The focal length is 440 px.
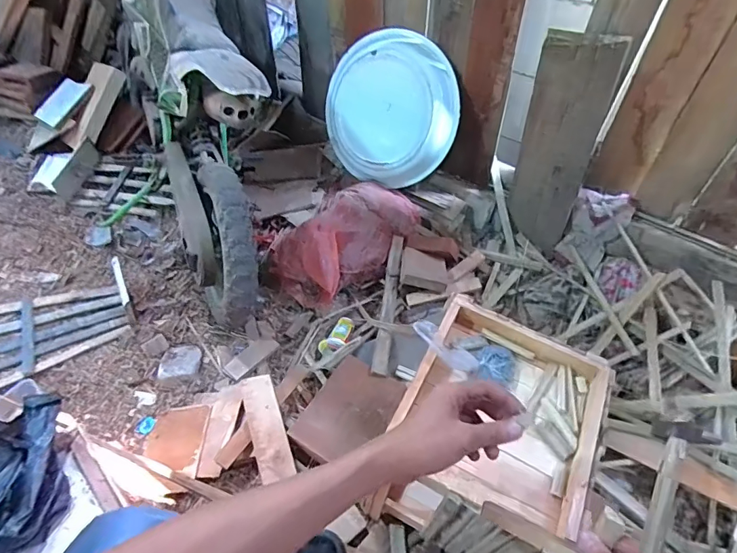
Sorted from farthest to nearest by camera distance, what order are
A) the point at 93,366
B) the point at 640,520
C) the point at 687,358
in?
the point at 93,366, the point at 687,358, the point at 640,520

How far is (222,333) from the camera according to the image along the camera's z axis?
3.389 ft

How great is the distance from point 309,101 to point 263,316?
74.4cm

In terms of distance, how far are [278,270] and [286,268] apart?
2.3 cm

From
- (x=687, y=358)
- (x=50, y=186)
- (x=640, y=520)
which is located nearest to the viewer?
(x=640, y=520)

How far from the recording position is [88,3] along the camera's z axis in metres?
1.416

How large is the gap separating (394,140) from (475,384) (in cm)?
85.5

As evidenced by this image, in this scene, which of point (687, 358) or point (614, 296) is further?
point (614, 296)

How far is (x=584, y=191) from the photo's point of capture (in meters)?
1.095

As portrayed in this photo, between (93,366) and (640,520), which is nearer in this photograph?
(640,520)

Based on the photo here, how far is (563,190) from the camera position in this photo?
3.546ft

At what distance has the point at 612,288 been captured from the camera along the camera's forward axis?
1.031 metres

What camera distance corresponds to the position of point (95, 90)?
1374 mm

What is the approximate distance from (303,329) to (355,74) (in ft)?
2.141

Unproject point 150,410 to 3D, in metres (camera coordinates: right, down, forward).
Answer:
(-0.447, 0.274, 0.909)

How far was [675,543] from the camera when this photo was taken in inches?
28.96

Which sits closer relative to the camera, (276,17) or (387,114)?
(387,114)

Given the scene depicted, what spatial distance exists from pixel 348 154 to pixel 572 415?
86.1cm

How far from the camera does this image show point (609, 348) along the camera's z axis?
3.250 feet

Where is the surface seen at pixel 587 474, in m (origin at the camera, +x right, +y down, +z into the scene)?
(0.257, 0.232, 0.521)

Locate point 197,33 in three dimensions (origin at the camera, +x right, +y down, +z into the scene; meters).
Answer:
(-0.299, -0.425, 0.777)

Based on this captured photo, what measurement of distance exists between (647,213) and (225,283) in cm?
100.1

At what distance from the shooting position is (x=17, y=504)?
50.4 cm
